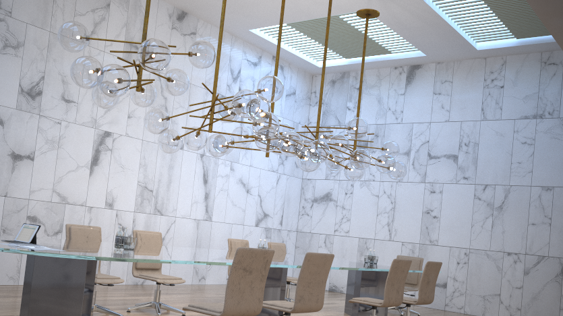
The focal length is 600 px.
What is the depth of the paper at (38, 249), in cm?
438.5
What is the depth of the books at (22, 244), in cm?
451.7
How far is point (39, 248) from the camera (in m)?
4.385
